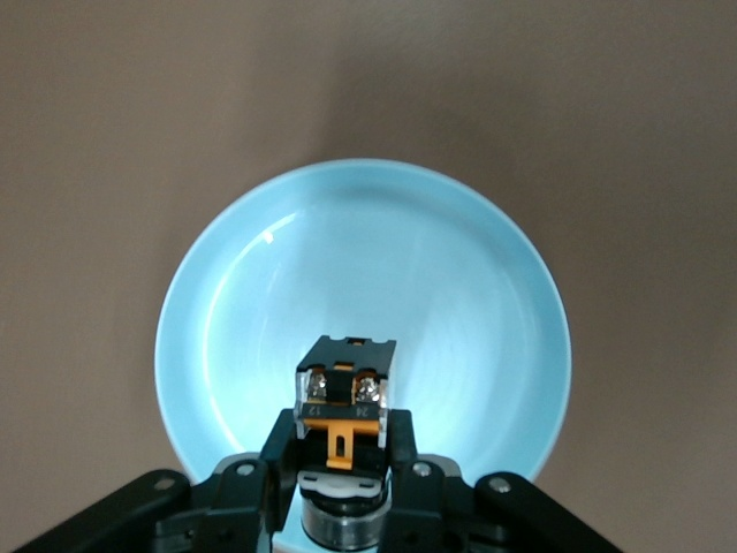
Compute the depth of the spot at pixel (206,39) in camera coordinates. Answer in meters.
0.202m

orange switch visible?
yes

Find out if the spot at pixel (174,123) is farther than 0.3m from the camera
no

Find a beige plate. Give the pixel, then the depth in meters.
beige plate not found

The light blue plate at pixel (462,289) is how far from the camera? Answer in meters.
0.210m

